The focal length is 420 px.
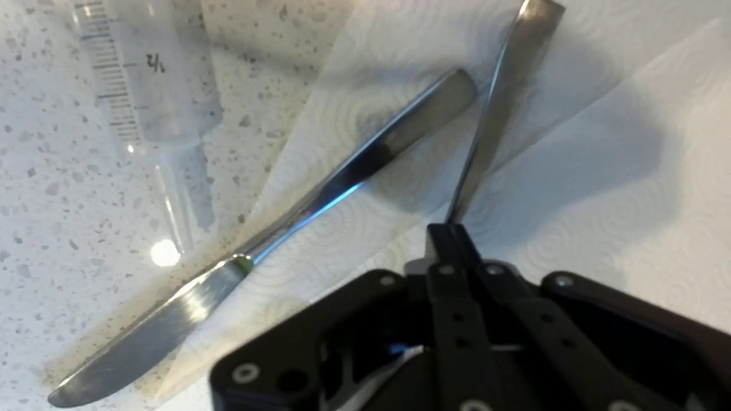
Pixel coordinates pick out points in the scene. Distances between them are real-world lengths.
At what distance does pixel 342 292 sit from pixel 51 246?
13.4 cm

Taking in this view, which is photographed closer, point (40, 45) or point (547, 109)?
point (40, 45)

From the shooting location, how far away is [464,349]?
8.6 centimetres

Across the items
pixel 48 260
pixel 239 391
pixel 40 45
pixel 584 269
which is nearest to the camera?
pixel 239 391

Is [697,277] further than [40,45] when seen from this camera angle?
Yes

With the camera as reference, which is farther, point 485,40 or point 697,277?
point 697,277

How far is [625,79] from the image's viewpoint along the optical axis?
179 mm

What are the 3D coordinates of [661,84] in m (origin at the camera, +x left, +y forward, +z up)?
(-0.126, 0.181, 0.053)

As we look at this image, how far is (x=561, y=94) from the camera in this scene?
178 millimetres

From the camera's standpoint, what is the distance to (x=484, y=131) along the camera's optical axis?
0.572ft

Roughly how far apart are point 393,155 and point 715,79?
145 mm

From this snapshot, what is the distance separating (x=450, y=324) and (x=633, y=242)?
147 mm

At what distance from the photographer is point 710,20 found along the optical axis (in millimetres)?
177

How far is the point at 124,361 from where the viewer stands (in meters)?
0.183

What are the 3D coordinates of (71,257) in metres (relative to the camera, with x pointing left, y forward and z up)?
(0.122, 0.172, -0.021)

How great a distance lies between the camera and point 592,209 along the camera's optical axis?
19.1 centimetres

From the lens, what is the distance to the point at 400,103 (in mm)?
171

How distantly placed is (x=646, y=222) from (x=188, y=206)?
0.203 meters

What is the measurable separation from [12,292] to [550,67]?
241mm

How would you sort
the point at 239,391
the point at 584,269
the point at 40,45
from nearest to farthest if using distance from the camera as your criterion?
the point at 239,391 → the point at 40,45 → the point at 584,269

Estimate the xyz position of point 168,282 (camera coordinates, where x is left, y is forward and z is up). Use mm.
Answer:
(86, 180, -32)

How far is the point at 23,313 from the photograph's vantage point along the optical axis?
17.6 centimetres

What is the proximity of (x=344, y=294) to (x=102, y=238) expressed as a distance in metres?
0.118
